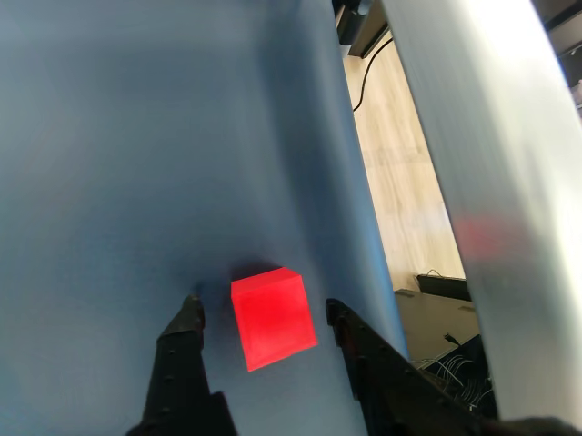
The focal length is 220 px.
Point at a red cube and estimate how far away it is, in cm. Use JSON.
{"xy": [269, 300], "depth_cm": 11.4}
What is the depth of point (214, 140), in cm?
14.1
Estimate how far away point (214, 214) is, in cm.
13.8
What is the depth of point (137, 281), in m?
0.123
